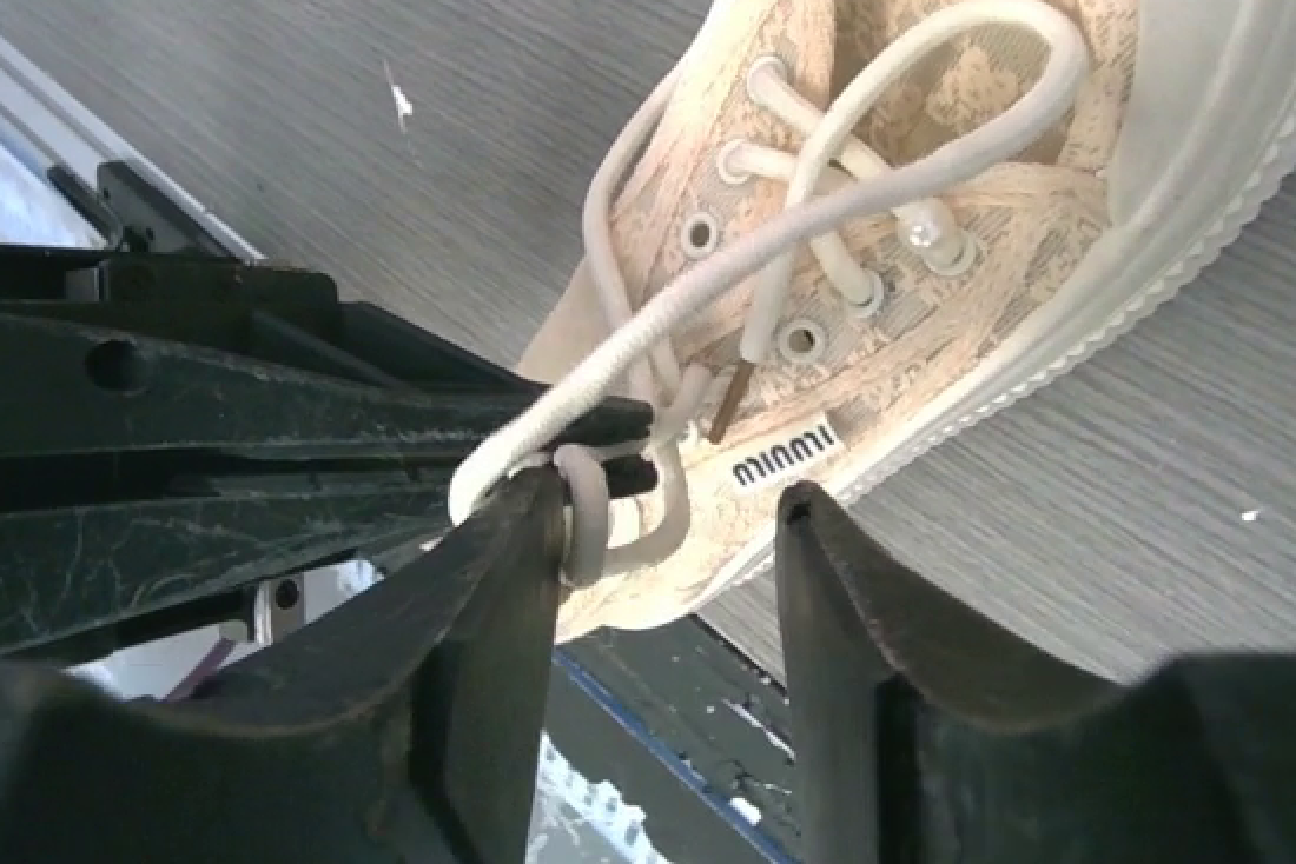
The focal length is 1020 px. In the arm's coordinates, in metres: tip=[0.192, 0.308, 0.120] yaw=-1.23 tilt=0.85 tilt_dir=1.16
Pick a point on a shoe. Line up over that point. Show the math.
Shoe: at (915, 12)
Where the gripper would land: (859, 398)
Offset right in the picture ≈ -0.001 m
Offset up in the picture ≈ 0.068 m
Picture right, in the arm's axes = (cos(yaw), sin(yaw)) = (cos(-1.23), sin(-1.23)) = (0.334, -0.942)
Picture up, in the arm's axes = (-sin(yaw), cos(yaw)) = (0.942, 0.334)
Move = offset right × picture right + offset up × picture up = -0.001 × (0.334, -0.942) + 0.068 × (0.942, 0.334) = (0.064, 0.024) m
Goal = tip + move = (0.192, 0.308) + (0.064, 0.024) = (0.256, 0.332) m
Distance to move = √(0.064² + 0.024²) = 0.068 m
Lined up before the move (within 0.02 m)? 0.068 ≥ 0.02, so no
